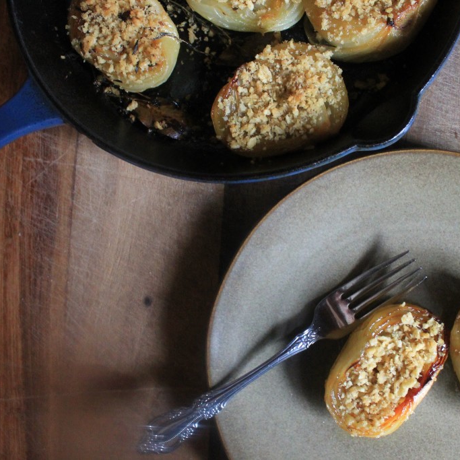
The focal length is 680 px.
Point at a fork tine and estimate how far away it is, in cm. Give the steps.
Pixel: (390, 286)
Edges: (355, 312), (425, 276)
Span in pixels = √((425 − 355)² + (312 − 276)²) = 79 px
Actual span ≈ 4.5 cm
Depth = focal length × actual span / span in pixels = 680 × 4.5 / 79 = 38.7 cm
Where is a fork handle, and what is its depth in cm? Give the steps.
Pixel: (213, 401)
Edges: (141, 450), (317, 331)
Span in pixels = √((317 − 141)² + (450 − 331)²) = 212 px
Actual span ≈ 11.9 cm
Depth = focal length × actual span / span in pixels = 680 × 11.9 / 212 = 38.2 cm
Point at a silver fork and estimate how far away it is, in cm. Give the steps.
Pixel: (319, 327)
Edges: (139, 450), (415, 259)
Span in pixels = √((415 − 139)² + (450 − 259)²) = 336 px
Actual span ≈ 18.8 cm
Depth = focal length × actual span / span in pixels = 680 × 18.8 / 336 = 38.0 cm
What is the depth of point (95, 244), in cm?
39.3
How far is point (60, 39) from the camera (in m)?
0.379
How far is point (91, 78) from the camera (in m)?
0.382
